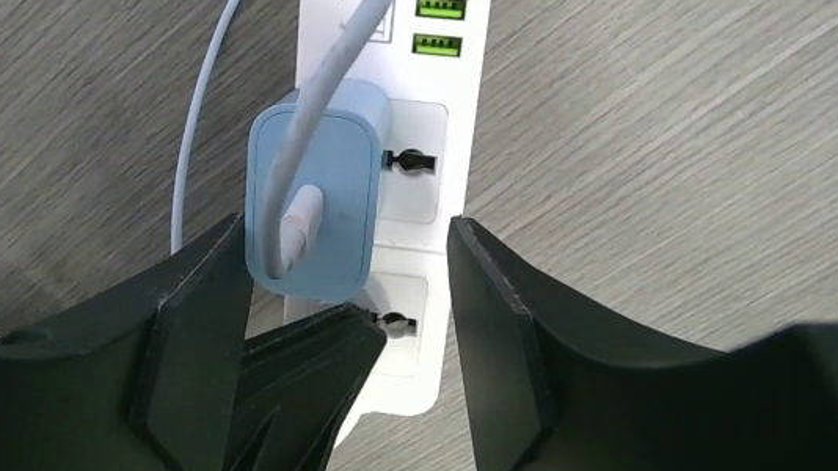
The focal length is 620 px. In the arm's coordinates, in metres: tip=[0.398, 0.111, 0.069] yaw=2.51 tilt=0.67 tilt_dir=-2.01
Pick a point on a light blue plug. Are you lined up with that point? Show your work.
Light blue plug: pixel (336, 178)
Going straight down, the gripper lands at: (348, 235)
Error right in the picture ≈ 0.000 m
Error up in the picture ≈ 0.019 m
Picture right, in the arm's axes = (cos(yaw), sin(yaw)) = (cos(2.51), sin(2.51)) = (-0.807, 0.590)
Picture up, in the arm's axes = (-sin(yaw), cos(yaw)) = (-0.590, -0.807)
Move = error right · picture right + error up · picture up = 0.000 · (-0.807, 0.590) + 0.019 · (-0.590, -0.807) = (-0.011, -0.015) m
New position = tip + move = (0.398, 0.111) + (-0.011, -0.015) = (0.387, 0.096) m
Distance to move = √((-0.011)² + (-0.015)²) = 0.019 m
Lined up (within 0.02 m)? 0.019 < 0.02, so yes
